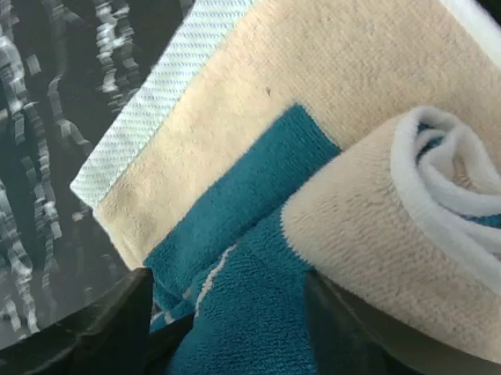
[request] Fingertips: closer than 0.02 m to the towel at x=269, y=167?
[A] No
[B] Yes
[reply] [A]
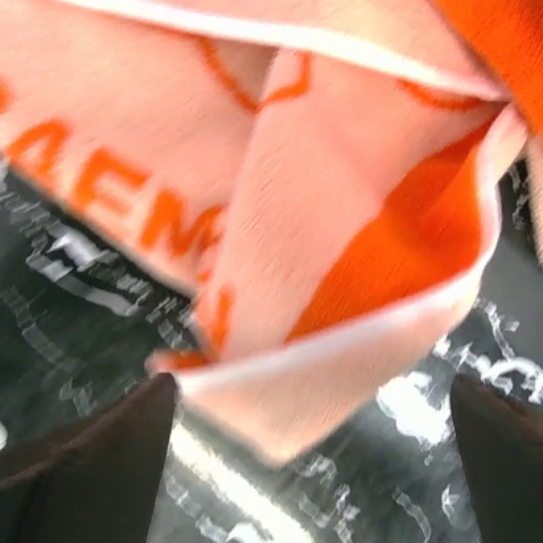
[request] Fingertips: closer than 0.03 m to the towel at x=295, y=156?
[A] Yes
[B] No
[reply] [B]
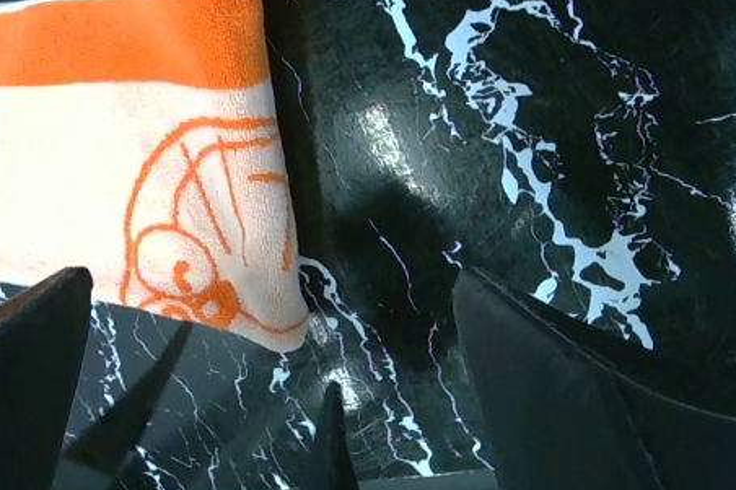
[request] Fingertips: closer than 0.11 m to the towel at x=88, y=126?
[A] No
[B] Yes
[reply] [A]
